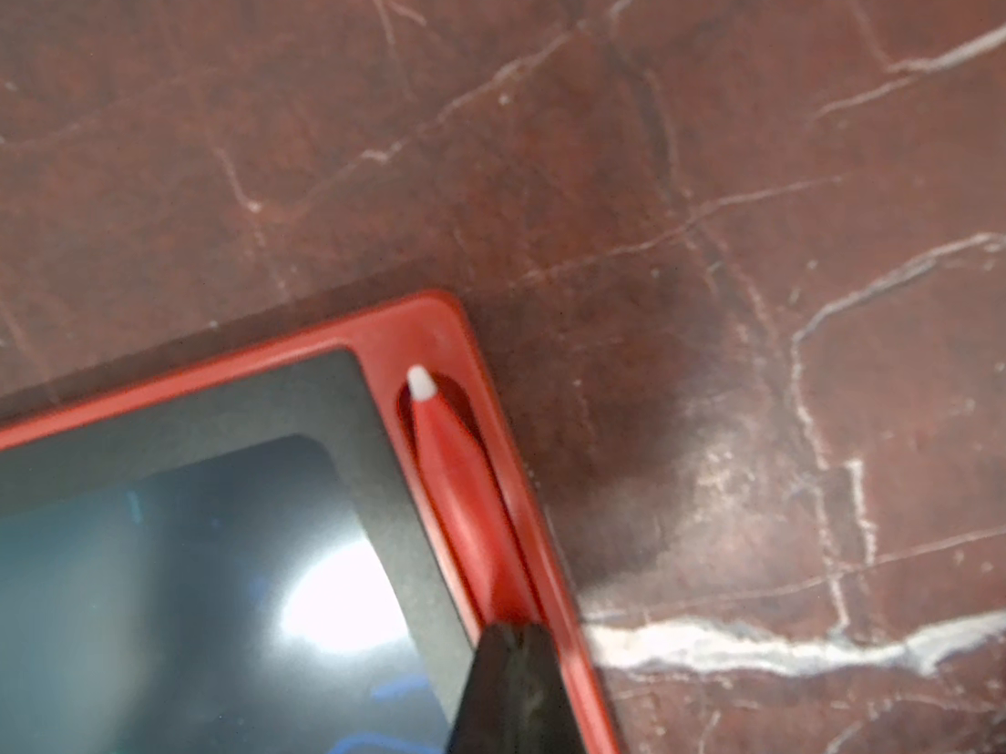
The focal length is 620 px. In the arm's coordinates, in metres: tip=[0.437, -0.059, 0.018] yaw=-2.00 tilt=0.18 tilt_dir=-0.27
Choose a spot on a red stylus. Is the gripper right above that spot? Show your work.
Red stylus: pixel (456, 469)
Spot straight below the gripper: (514, 623)
Gap right in the picture ≈ -0.008 m
Gap up in the picture ≈ 0.032 m
Picture right, in the arm's axes = (cos(yaw), sin(yaw)) = (cos(-2.00), sin(-2.00)) = (-0.416, -0.909)
Picture up, in the arm's axes = (-sin(yaw), cos(yaw)) = (0.909, -0.416)
Move = gap right × picture right + gap up × picture up = -0.008 × (-0.416, -0.909) + 0.032 × (0.909, -0.416) = (0.032, -0.006) m
New position = tip + move = (0.437, -0.059) + (0.032, -0.006) = (0.469, -0.065) m
Distance to move = √(0.032² + (-0.006)²) = 0.033 m
Lined up (within 0.02 m)? 0.033 ≥ 0.02, so no
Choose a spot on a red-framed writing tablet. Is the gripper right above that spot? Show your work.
Red-framed writing tablet: pixel (28, 617)
Spot straight below the gripper: (514, 623)
Gap right in the picture ≈ -0.080 m
Gap up in the picture ≈ 0.001 m
Picture right, in the arm's axes = (cos(yaw), sin(yaw)) = (cos(-2.00), sin(-2.00)) = (-0.416, -0.909)
Picture up, in the arm's axes = (-sin(yaw), cos(yaw)) = (0.909, -0.416)
Move = gap right × picture right + gap up × picture up = -0.080 × (-0.416, -0.909) + 0.001 × (0.909, -0.416) = (0.034, 0.072) m
New position = tip + move = (0.437, -0.059) + (0.034, 0.072) = (0.471, 0.013) m
Distance to move = √(0.034² + 0.072²) = 0.080 m
Lined up (within 0.02 m)? 0.080 ≥ 0.02, so no
